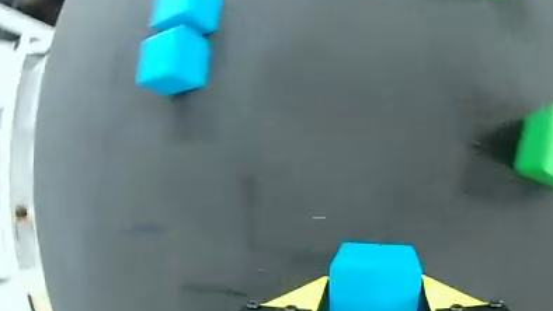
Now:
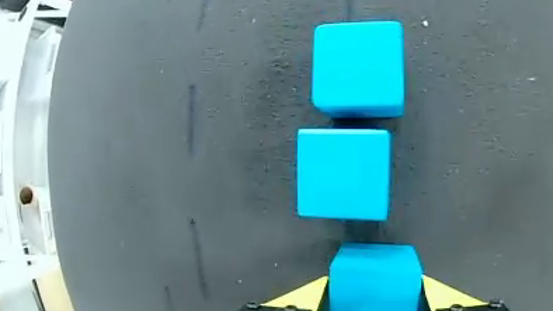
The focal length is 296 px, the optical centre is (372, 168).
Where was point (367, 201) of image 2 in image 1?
[168, 63]
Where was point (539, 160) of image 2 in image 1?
[313, 34]
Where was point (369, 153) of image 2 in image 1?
[173, 38]
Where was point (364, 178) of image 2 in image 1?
[169, 51]
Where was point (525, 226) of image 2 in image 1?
[303, 85]
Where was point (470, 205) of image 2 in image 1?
[256, 75]
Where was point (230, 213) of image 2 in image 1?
[128, 118]
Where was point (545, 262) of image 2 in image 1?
[331, 117]
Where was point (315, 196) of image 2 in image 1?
[147, 69]
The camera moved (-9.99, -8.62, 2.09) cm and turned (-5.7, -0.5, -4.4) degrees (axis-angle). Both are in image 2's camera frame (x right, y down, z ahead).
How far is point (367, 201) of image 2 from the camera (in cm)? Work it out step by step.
In image 1: (168, 63)
Lens distortion: too large to triangulate
Estimated depth ≈ 9.5 cm
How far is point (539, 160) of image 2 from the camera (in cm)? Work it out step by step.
In image 1: (313, 34)
Lens distortion: too large to triangulate
Estimated depth ≈ 11.8 cm
